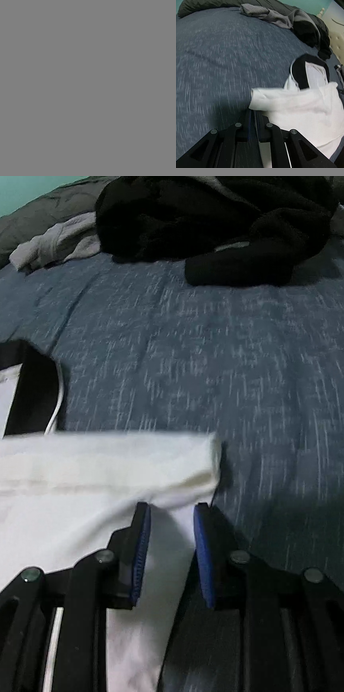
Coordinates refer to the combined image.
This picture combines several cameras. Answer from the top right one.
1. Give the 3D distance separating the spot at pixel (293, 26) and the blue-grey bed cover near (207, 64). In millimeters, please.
507 mm.
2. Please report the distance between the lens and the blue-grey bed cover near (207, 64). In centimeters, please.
12.7 cm.
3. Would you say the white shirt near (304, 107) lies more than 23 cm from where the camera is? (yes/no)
No.
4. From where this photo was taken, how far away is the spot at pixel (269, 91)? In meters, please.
0.130 m.
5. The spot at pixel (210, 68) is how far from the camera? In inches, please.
4.9 in.
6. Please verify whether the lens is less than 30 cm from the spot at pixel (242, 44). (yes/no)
Yes.
